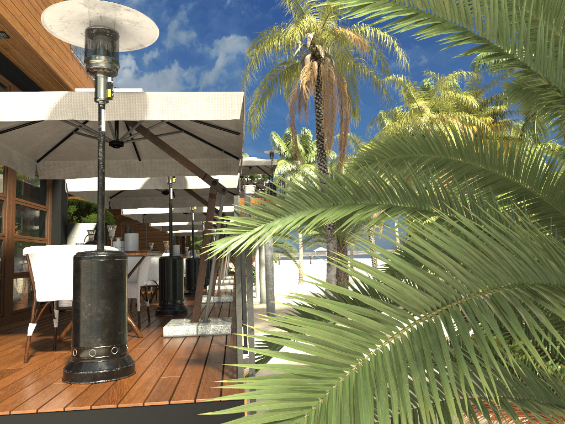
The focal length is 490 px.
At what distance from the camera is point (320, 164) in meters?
18.1

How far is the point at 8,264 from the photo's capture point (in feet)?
18.6

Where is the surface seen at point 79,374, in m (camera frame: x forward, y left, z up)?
(2.67, 1.11, -0.94)

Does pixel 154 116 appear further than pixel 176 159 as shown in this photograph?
No

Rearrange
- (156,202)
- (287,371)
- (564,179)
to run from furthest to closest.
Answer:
(156,202), (564,179), (287,371)

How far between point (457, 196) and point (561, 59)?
1125cm

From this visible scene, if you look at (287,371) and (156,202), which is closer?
(287,371)

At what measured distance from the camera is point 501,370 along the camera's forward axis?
6.63 ft

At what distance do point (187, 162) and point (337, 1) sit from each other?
117 inches

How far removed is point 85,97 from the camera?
11.5ft

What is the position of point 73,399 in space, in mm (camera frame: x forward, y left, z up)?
(2360, 1010, -951)

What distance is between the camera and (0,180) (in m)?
5.55

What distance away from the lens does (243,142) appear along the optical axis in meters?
4.36

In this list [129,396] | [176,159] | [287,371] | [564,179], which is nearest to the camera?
[287,371]

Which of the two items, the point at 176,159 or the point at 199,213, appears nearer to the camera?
the point at 176,159

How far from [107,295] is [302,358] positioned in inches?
79.5

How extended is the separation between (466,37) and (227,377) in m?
2.07

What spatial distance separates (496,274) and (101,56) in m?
2.58

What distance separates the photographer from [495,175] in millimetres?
3136

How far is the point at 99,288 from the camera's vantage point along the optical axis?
277cm

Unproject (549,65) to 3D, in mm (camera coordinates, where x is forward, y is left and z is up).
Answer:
(2174, -1188, 607)

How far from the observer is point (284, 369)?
105 centimetres

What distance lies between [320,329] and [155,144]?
390 cm
